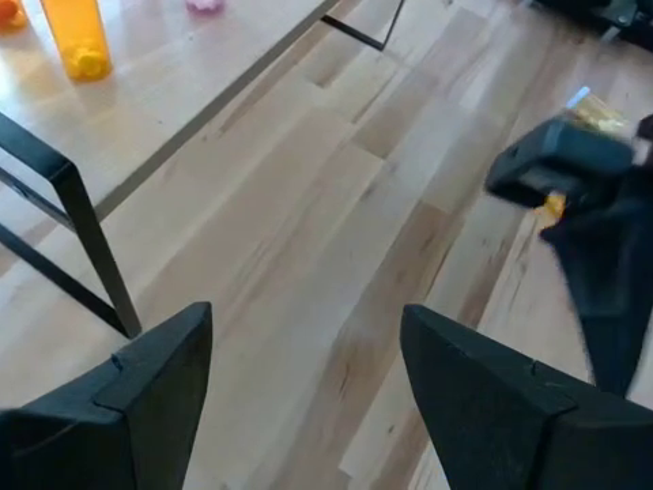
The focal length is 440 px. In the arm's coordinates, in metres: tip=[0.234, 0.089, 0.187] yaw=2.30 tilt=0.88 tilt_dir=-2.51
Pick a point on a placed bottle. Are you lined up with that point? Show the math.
Placed bottle: at (79, 46)
Going straight down, the gripper lands at: (257, 434)
Gap right in the picture ≈ -0.098 m
Gap up in the picture ≈ 0.143 m
Picture right, in the arm's axes = (cos(yaw), sin(yaw)) = (cos(2.30), sin(2.30)) = (-0.666, 0.746)
Picture up, in the arm's axes = (-sin(yaw), cos(yaw)) = (-0.746, -0.666)
Move = gap right × picture right + gap up × picture up = -0.098 × (-0.666, 0.746) + 0.143 × (-0.746, -0.666) = (-0.041, -0.168) m
New position = tip + move = (0.234, 0.089) + (-0.041, -0.168) = (0.193, -0.079) m
Length of the move = √((-0.041)² + (-0.168)²) = 0.173 m
Lined up (within 0.02 m)? 0.173 ≥ 0.02, so no
